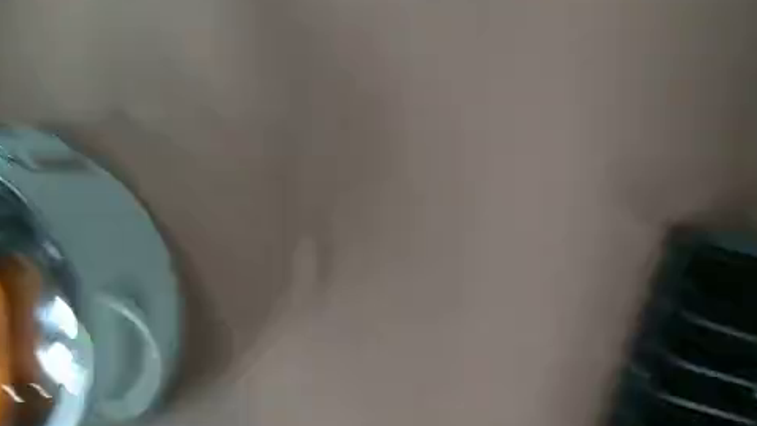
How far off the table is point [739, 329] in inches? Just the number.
1.4
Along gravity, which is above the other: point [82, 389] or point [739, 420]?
point [82, 389]
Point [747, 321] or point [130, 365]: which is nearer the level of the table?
point [747, 321]
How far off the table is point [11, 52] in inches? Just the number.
0.0
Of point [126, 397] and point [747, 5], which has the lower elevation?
point [747, 5]
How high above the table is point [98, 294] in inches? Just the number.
4.1
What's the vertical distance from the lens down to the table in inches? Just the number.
18.4
